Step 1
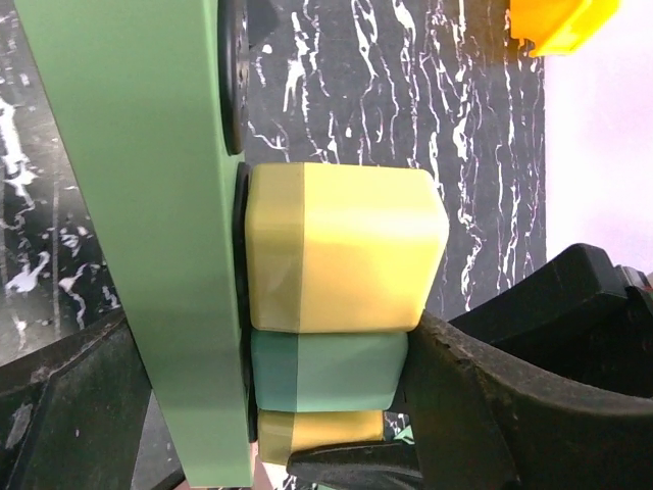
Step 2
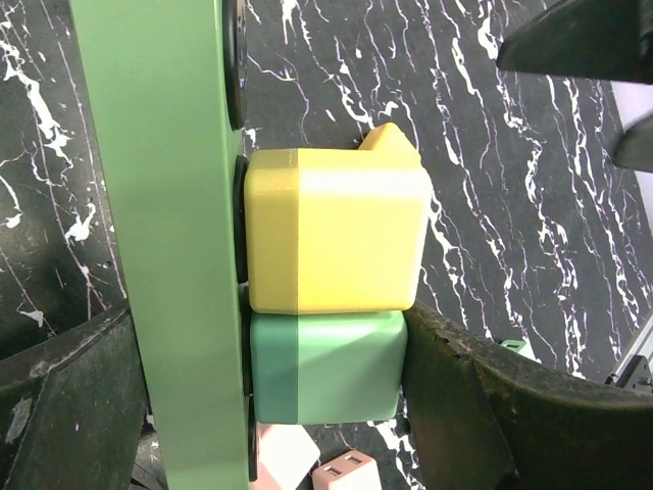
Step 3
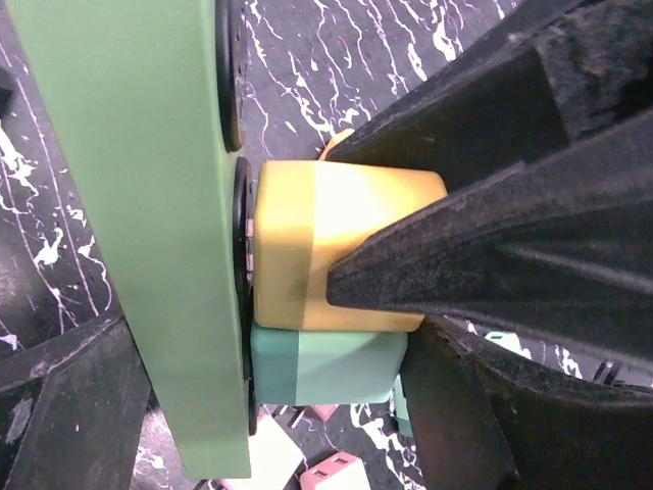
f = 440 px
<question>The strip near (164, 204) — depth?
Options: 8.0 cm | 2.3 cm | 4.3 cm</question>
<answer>8.0 cm</answer>
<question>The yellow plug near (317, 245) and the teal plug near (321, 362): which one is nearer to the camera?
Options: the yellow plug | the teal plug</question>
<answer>the yellow plug</answer>
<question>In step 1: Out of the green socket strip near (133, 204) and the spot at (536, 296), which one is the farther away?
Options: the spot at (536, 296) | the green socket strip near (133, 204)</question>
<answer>the spot at (536, 296)</answer>
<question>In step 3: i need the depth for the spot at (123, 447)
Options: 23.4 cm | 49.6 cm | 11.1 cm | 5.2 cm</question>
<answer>11.1 cm</answer>
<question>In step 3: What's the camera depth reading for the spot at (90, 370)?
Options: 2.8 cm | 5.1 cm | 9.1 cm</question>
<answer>9.1 cm</answer>
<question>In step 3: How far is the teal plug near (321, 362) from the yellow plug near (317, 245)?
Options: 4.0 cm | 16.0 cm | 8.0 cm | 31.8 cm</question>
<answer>4.0 cm</answer>
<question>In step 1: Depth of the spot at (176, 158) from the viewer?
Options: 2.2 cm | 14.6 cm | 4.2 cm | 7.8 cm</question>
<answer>7.8 cm</answer>
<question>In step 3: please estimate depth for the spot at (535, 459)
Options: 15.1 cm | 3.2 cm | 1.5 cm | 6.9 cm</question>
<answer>6.9 cm</answer>
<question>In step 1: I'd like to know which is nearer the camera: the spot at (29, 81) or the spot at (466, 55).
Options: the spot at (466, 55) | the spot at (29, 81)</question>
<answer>the spot at (29, 81)</answer>
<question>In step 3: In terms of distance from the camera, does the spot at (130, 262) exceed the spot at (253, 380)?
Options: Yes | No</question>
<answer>No</answer>
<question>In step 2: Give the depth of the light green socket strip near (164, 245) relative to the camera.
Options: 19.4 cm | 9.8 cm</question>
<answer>9.8 cm</answer>
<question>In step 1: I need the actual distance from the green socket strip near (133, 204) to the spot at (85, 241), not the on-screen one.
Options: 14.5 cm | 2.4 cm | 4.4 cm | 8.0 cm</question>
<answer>14.5 cm</answer>
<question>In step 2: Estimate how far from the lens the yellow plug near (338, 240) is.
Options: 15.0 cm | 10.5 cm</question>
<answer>10.5 cm</answer>
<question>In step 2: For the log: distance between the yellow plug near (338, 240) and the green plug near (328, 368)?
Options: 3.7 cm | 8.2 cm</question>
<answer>3.7 cm</answer>
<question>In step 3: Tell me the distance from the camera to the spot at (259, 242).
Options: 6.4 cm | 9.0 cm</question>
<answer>9.0 cm</answer>
